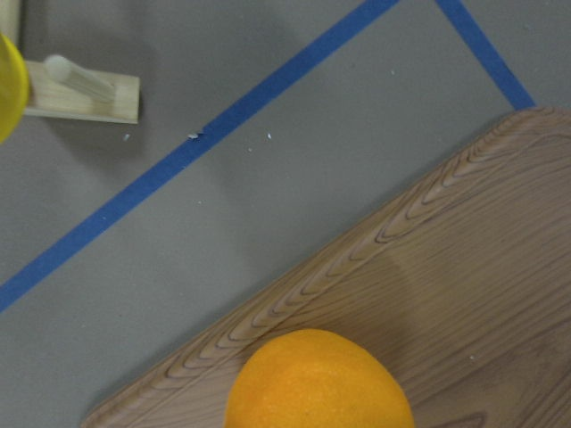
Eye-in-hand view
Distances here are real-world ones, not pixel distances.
### distance the spot at pixel (48,377) and the spot at pixel (369,52)
8.7 in.

### Give the depth of the spot at pixel (285,73) relative to the camera.
7.7 in.

### Does the spot at pixel (369,52) lie farther from the camera than the spot at pixel (13,61)? (Y/N)
Y.

### The spot at pixel (411,89) is how far from the camera?
7.9 in.

### is the spot at pixel (469,240) closer than 6 in to the camera
(Y/N)
N.

### The spot at pixel (404,48) — depth?
7.8 in.

### Any idea how far the spot at pixel (469,240) is from the spot at pixel (285,73)?
4.6 in.

### distance from camera to the spot at pixel (48,377)?
7.9 in.

